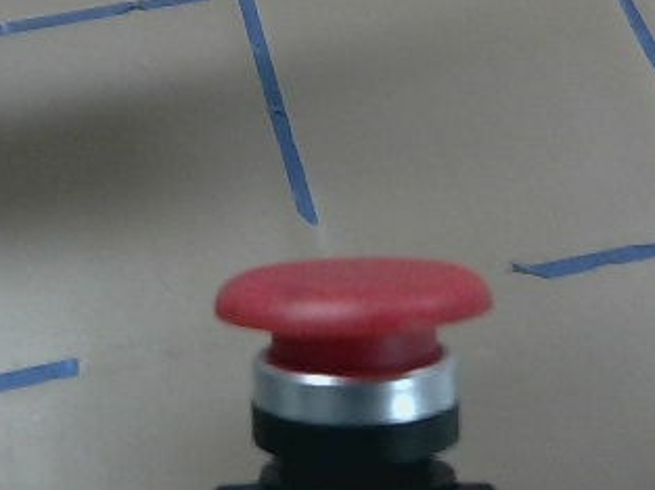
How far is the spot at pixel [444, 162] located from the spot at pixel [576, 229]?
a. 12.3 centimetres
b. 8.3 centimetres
b
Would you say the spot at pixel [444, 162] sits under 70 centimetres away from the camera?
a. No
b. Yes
b
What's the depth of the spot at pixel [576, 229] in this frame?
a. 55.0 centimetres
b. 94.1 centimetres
a
